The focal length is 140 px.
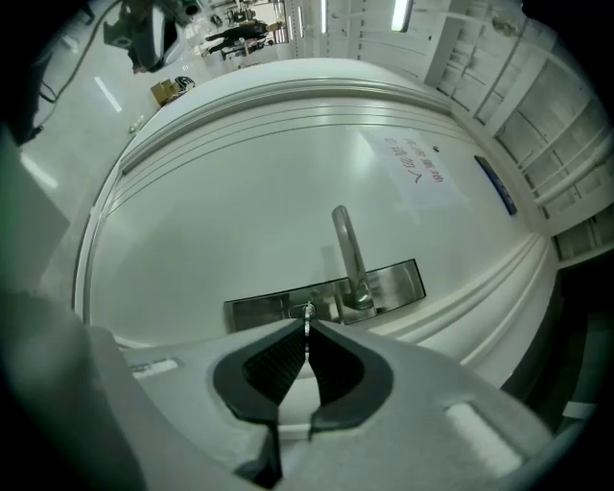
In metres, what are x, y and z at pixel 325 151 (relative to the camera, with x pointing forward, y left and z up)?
(0.310, -0.038, 0.224)

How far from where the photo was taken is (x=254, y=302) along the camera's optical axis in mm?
200

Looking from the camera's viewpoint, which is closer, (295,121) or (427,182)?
(427,182)

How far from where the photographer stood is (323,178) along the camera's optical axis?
11.04 inches

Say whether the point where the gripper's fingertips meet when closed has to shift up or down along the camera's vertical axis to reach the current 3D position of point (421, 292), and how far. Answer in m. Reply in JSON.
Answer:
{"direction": "down", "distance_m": 0.024}

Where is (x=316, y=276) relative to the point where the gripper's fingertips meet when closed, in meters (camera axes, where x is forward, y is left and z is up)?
(0.111, -0.017, 0.005)

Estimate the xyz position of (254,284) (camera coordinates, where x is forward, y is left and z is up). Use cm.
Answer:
(21.6, 8.7, -6.1)

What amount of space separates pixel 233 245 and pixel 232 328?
13.7cm

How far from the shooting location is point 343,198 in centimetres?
26.3

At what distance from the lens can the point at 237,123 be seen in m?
0.399

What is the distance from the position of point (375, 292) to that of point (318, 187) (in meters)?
0.215

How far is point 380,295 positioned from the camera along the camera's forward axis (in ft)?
0.645

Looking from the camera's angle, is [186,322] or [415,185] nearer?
[186,322]

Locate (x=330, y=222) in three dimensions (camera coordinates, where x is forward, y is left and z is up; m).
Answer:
(0.247, -0.036, 0.041)

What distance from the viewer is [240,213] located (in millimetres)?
262

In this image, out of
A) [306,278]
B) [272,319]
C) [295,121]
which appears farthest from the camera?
[295,121]

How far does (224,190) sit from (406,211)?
1.259ft

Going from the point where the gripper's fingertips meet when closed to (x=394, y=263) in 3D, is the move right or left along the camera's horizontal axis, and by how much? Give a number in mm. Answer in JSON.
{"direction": "right", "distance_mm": 147}

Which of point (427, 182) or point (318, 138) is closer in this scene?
point (427, 182)

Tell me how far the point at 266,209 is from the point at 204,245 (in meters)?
0.139

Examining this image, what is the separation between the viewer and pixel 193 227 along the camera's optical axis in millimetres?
257

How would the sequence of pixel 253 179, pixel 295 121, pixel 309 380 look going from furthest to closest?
pixel 295 121, pixel 253 179, pixel 309 380

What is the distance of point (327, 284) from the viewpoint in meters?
0.208

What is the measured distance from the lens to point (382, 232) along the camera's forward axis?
0.774 ft

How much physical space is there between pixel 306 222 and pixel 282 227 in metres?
0.043

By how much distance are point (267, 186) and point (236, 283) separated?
0.197 meters

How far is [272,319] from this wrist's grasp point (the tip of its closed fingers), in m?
0.108
